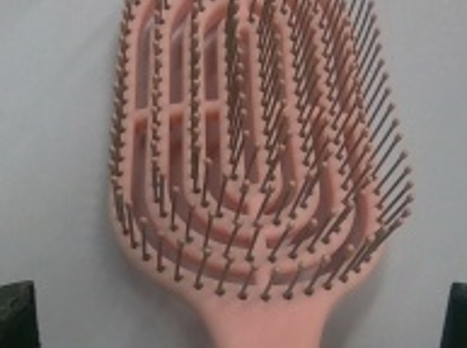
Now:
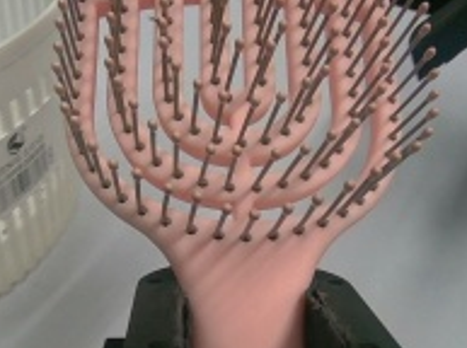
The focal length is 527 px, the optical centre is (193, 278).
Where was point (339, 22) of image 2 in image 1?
moved
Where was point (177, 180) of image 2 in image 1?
moved
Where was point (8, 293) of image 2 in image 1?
out of view
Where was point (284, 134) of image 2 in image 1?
moved
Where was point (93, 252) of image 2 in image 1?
out of view
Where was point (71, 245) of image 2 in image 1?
out of view
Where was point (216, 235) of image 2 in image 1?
moved
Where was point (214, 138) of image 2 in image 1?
moved
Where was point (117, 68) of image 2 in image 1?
moved
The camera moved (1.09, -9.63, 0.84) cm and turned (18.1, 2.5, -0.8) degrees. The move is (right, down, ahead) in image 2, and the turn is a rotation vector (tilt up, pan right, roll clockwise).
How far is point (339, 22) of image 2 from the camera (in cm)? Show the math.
In image 1: it moved, so can't triangulate
Estimated depth: about 9.5 cm
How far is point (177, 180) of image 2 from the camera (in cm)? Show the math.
In image 1: it moved, so can't triangulate
Estimated depth: about 8.9 cm
